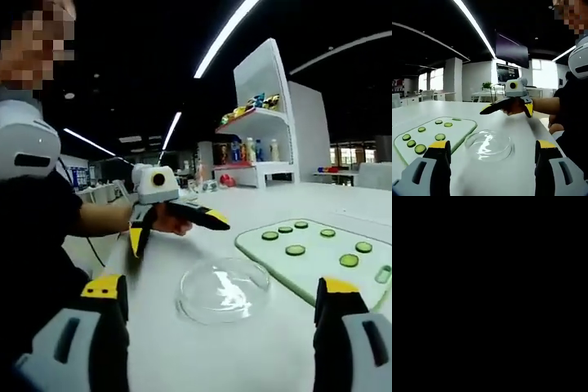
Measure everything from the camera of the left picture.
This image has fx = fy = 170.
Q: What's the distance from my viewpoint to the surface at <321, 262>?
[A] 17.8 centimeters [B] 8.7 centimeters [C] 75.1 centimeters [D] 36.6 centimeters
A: [A] 17.8 centimeters
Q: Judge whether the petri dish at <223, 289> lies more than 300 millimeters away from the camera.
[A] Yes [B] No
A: [B] No
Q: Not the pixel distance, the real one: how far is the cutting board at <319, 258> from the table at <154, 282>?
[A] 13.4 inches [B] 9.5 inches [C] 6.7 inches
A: [B] 9.5 inches
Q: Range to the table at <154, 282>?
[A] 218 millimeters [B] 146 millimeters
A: [A] 218 millimeters
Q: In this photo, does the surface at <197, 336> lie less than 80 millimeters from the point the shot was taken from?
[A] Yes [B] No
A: [B] No
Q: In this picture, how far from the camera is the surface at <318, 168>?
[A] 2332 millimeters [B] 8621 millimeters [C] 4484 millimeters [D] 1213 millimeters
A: [A] 2332 millimeters
